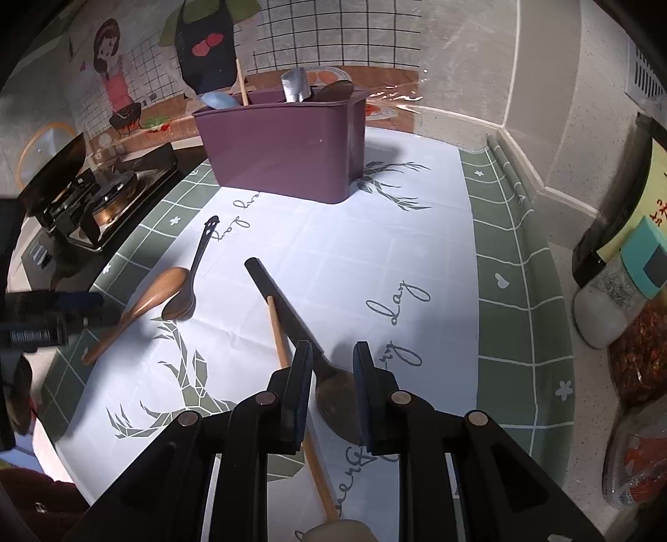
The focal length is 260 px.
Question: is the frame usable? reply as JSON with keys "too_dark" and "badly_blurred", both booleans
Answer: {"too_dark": false, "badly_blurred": false}

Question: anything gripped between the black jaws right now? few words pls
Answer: No, nothing gripped

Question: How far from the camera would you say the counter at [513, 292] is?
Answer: The depth is 17.5 centimetres.

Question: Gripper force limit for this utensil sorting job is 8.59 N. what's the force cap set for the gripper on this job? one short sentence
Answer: The gripper force cap is 8.59 N.

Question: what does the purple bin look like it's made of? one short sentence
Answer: It looks like it's made of plastic.

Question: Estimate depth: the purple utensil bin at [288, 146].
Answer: Estimated at 21.2 centimetres.

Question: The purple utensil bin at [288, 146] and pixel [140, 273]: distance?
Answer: Somewhere around 19.9 centimetres.

